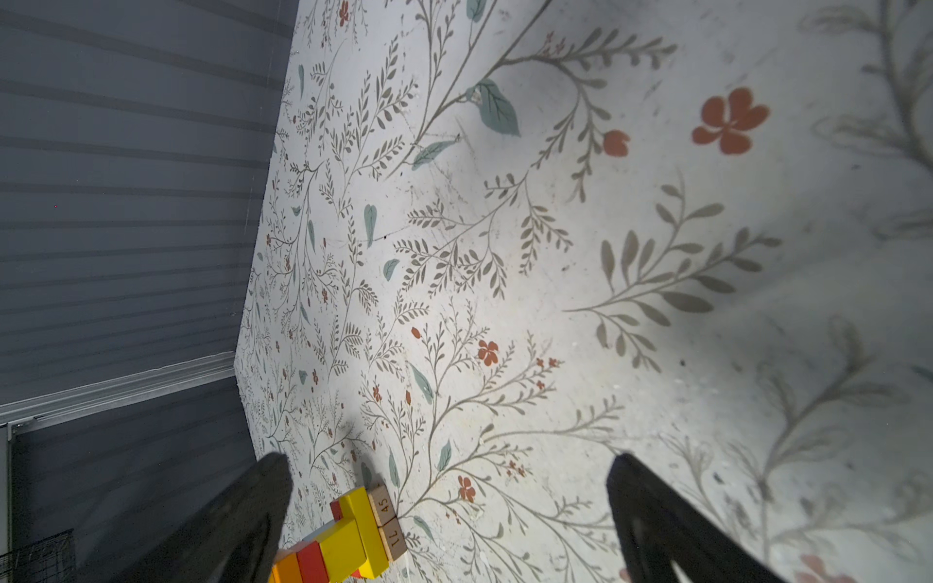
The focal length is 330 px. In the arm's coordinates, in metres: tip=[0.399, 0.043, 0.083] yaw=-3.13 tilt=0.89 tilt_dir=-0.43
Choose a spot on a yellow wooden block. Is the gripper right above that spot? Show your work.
Yellow wooden block: pixel (354, 503)
Spot straight below the gripper: (570, 391)
Gap right in the picture ≈ -0.170 m
Gap up in the picture ≈ -0.141 m
Picture right, in the arm's axes = (cos(yaw), sin(yaw)) = (cos(-3.13), sin(-3.13)) = (-1.000, -0.012)
Picture up, in the arm's axes = (-sin(yaw), cos(yaw)) = (0.012, -1.000)
Move = gap right · picture right + gap up · picture up = -0.170 · (-1.000, -0.012) + (-0.141) · (0.012, -1.000) = (0.168, 0.143) m
New position = tip + move = (0.399, 0.043) + (0.168, 0.143) = (0.567, 0.186) m
Length of the move = √(0.168² + 0.143²) = 0.221 m
Lined up (within 0.02 m)? 0.221 ≥ 0.02, so no
